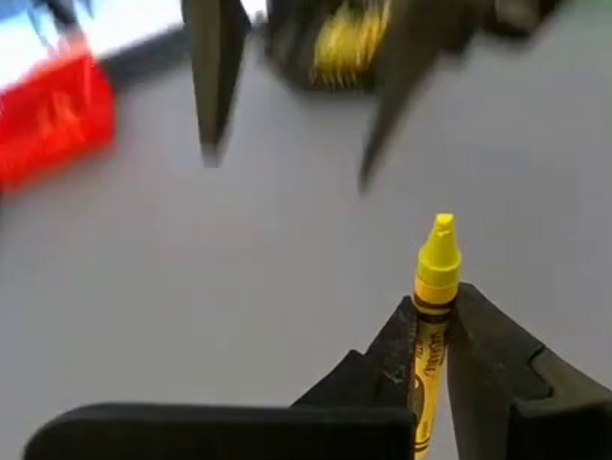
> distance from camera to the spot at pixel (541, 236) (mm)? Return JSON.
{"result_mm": 297}
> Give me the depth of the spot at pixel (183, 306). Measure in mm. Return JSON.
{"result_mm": 373}
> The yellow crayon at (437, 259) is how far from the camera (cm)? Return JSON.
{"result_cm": 8.8}
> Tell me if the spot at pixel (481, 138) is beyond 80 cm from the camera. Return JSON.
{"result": false}
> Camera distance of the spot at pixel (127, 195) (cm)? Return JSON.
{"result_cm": 47.2}
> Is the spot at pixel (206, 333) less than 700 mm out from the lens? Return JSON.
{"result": true}
